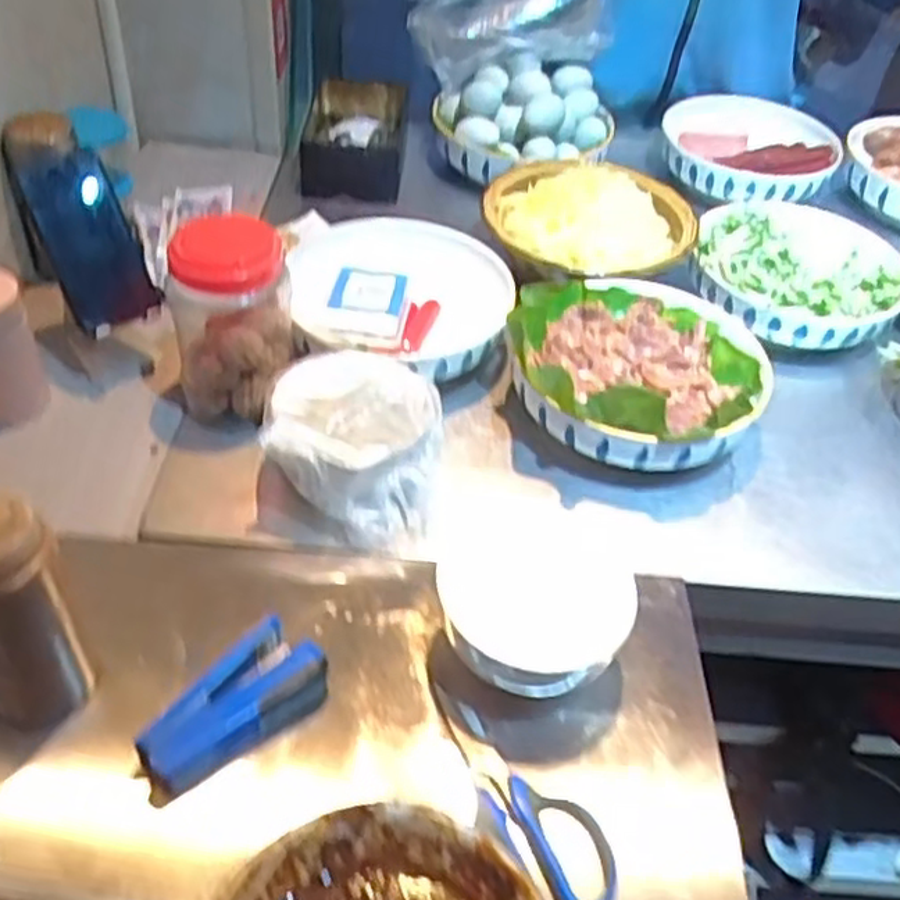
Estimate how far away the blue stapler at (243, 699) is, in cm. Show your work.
Opposite edges: (147, 776), (316, 643)
Real size ~ 13.7 cm
Size in the image = sqrt((316 - 147)**2 + (776 - 643)**2) = 215 px
Focal length ~ 890 px
Distance = focal length * real size / size in the image = 890 * 13.7 / 215 = 56.7 cm
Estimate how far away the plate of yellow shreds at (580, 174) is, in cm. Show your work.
Opposite edges: (483, 217), (696, 217)
Real size ~ 23.1 cm
Size in the image = 696 - 483 = 213 px
Distance = focal length * real size / size in the image = 890 * 23.1 / 213 = 96.5 cm
